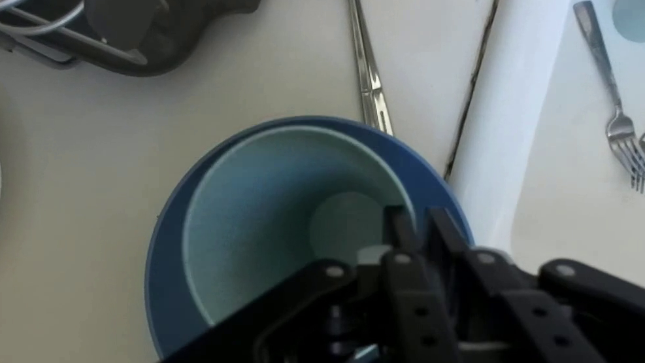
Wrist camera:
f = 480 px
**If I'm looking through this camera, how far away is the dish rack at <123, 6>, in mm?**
Looks like 211 millimeters.

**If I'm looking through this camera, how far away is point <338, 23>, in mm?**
Looks like 318 millimeters.

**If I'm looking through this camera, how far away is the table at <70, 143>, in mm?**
Looks like 323 millimeters.

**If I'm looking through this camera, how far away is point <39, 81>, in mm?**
Looks like 327 millimeters.

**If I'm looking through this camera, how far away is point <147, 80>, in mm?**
Looks like 323 millimeters.

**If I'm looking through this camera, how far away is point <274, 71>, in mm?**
Looks like 318 millimeters.

